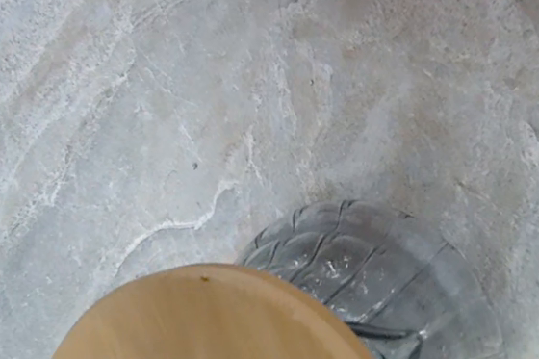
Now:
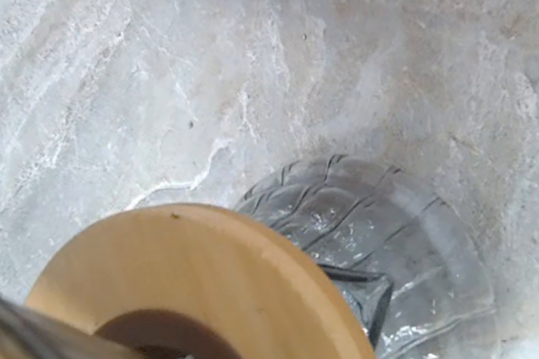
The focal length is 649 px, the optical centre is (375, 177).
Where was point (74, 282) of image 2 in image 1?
[97, 344]
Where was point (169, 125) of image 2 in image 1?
[173, 166]
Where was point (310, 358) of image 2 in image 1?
out of view
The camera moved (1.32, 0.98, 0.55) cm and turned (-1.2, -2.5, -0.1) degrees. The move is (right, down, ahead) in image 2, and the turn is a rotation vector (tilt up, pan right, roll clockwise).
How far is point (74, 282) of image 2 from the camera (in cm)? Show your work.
Same point in image 1: (97, 344)
Lens distortion: small, but non-square pixels can throw off triangulation
Depth by eye ≈ 14.8 cm
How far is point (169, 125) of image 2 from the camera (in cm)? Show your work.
Same point in image 1: (173, 166)
Lens distortion: small
With the camera's turn undone = (173, 166) rotated by (1.2, 2.5, 0.1) degrees = (204, 152)
Disparity in x = 204 - 169 = 35 px
Pixels from centre = 204 - 375 = -171 px
Depth = (focal length * move right - pixels from centre * move ahead) / disparity = (649 * 1.32 - (-171) * 0.55) / 35 = (856.68 - (-94.05)) / 35 = 950.73 / 35 = 27.2 cm
